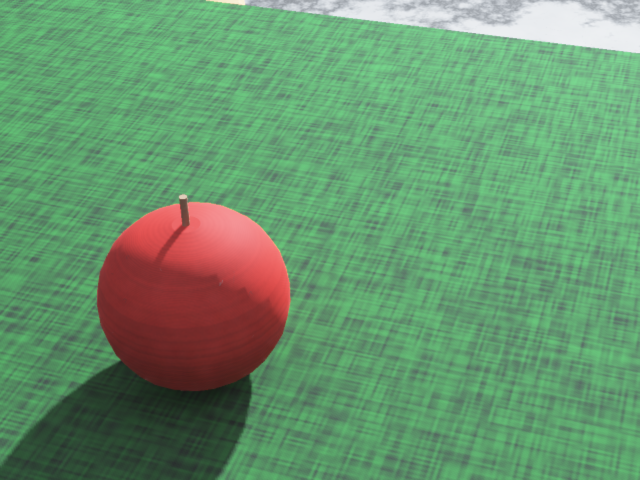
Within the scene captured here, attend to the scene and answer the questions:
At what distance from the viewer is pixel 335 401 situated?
0.36 meters

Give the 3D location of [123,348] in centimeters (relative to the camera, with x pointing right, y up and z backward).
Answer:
(-6.0, -3.3, -34.7)

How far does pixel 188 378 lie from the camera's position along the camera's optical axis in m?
0.35

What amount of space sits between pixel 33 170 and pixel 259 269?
0.18 metres

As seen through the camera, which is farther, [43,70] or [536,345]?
[43,70]

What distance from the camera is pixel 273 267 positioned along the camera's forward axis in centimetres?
35.2

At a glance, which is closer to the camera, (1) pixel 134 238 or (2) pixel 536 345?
(1) pixel 134 238

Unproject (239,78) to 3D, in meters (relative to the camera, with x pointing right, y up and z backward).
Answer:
(-0.039, 0.078, -0.544)

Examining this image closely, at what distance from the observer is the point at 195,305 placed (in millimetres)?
334

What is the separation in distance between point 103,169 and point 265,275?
159mm

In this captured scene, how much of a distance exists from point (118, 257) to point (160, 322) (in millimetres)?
27

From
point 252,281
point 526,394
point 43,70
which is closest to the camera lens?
point 252,281

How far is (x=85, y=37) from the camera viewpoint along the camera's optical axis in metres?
0.58

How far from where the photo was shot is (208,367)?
342 millimetres

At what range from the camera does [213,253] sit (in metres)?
0.34

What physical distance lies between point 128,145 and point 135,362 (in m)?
0.17

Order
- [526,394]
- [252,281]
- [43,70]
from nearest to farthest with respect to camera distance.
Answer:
1. [252,281]
2. [526,394]
3. [43,70]

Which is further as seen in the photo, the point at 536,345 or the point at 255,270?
the point at 536,345

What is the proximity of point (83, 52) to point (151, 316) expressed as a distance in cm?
27.2

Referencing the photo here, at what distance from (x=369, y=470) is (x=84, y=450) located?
88mm

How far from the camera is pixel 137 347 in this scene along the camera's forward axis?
341 mm

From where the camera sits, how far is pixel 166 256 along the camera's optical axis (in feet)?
1.11

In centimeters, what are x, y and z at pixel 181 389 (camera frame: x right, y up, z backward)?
(-4.3, -4.7, -35.4)
